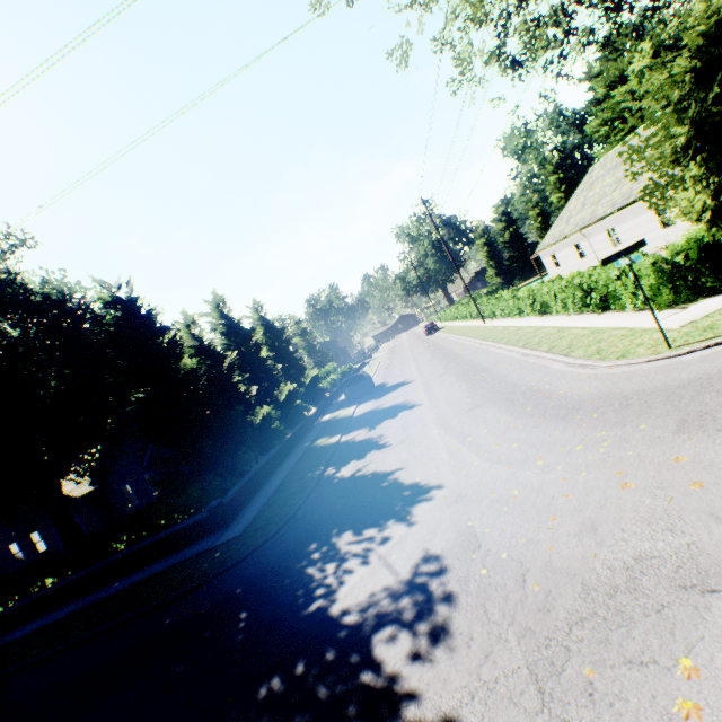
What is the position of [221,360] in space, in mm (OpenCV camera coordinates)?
(-7369, -30, 19094)

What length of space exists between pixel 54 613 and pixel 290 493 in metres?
9.52

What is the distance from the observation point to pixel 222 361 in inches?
763

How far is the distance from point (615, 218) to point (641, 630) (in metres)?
29.3

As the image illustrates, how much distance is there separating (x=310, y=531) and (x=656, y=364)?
8645 millimetres

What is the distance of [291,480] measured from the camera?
45.0ft

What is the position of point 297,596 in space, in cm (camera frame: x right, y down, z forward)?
(-112, 414, 635)

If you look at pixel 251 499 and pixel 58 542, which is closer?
pixel 251 499

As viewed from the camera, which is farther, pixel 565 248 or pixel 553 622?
pixel 565 248

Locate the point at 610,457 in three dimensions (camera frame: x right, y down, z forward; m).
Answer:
(3.92, 1.51, 5.66)

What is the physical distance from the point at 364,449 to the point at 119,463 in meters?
19.7

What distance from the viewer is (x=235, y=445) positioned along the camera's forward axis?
50.9 ft

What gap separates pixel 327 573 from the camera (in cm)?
655

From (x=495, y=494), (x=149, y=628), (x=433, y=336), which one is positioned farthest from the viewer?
(x=433, y=336)

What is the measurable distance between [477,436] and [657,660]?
616cm

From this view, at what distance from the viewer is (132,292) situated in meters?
15.5

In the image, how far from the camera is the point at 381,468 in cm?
1031

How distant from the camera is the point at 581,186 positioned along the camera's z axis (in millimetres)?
32938

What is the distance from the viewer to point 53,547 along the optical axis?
23.7m

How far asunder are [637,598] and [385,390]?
20.3 metres

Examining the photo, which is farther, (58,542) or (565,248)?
(565,248)

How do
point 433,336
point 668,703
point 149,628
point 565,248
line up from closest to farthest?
point 668,703
point 149,628
point 565,248
point 433,336

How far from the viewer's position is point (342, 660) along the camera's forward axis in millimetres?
4527
